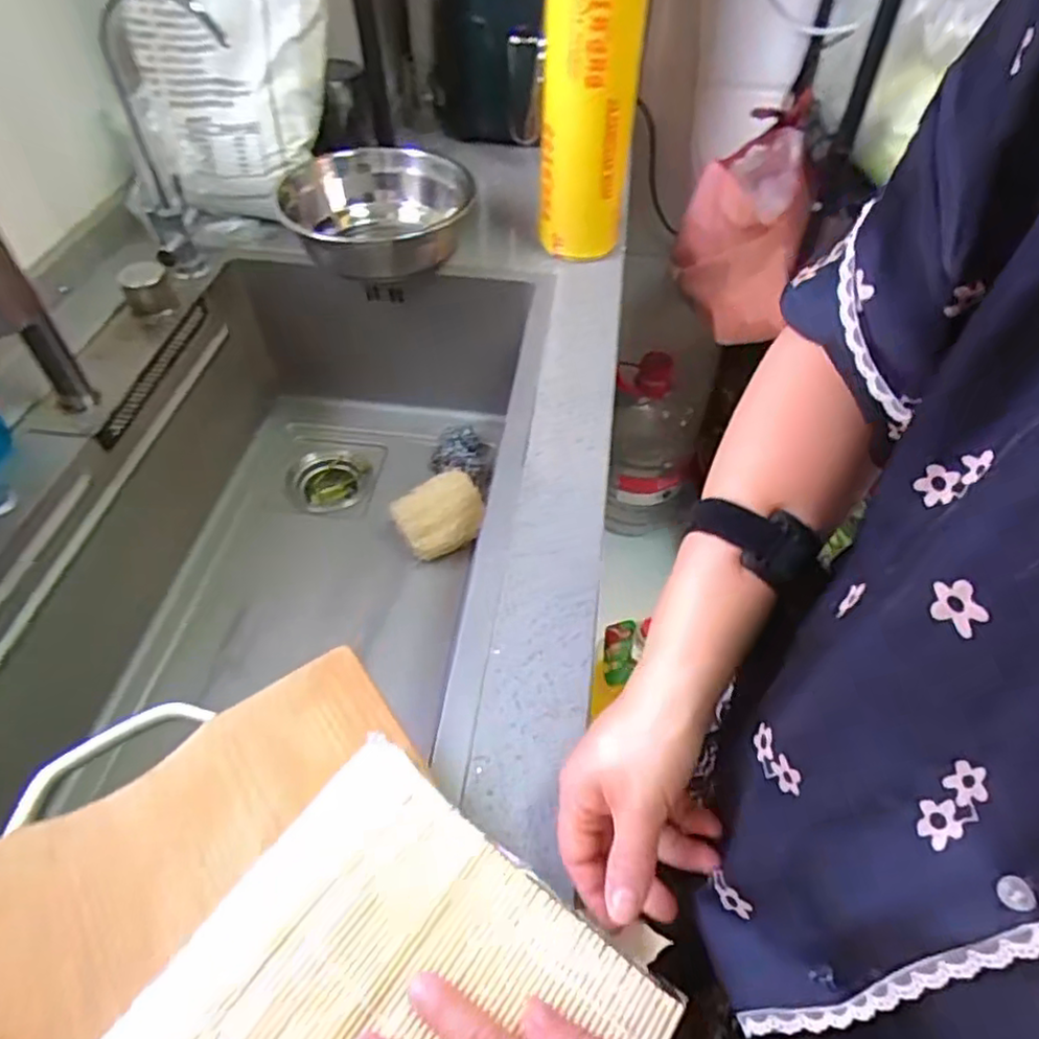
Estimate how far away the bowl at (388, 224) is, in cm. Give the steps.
Edges: (276, 202), (474, 202)
True size ≈ 22.0 cm
Size in pixels = 474 - 276 = 198 px
Focal length ≈ 680 px
Depth = focal length · true size / size in pixels = 680 · 22.0 / 198 = 75.6 cm
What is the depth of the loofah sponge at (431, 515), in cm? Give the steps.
Edges: (403, 539), (479, 490)
True size ≈ 9.9 cm
Size in pixels = √((479 - 403)² + (539 - 490)²) = 90 px
Depth = focal length · true size / size in pixels = 680 · 9.9 / 90 = 74.8 cm
